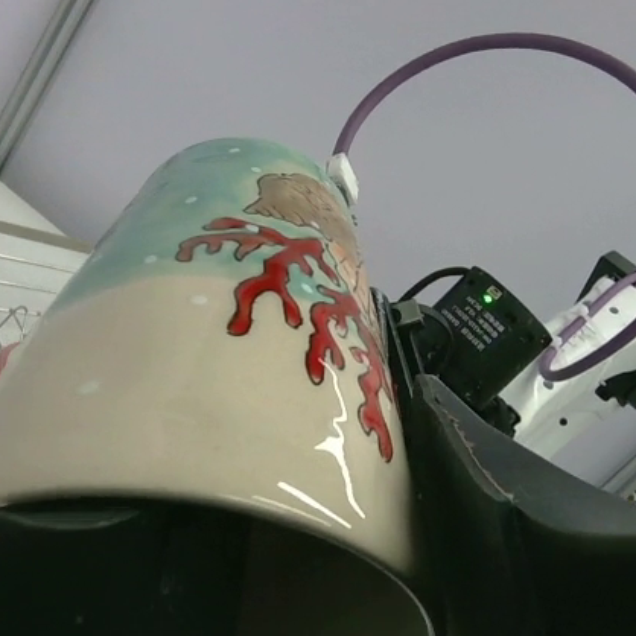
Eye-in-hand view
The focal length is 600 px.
Question: Could you work out how far sideways the hand must move to line up with the mug at (204, 390) (cm)?
Answer: 1.8cm left

Question: Can you tell how far the mug at (204, 390) is from the camera (cm)?
Answer: 8.2cm

